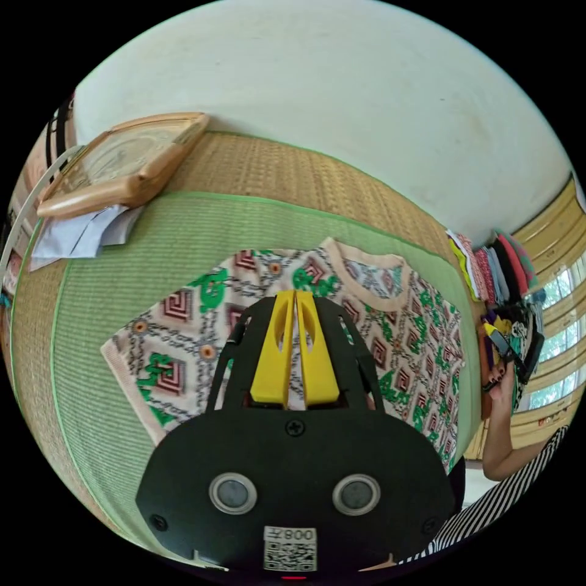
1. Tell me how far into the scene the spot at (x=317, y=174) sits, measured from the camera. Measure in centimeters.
around 35.7 cm
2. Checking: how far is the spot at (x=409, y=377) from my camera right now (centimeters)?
around 25.5 cm
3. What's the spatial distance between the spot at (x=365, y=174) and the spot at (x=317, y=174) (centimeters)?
around 24.7 cm
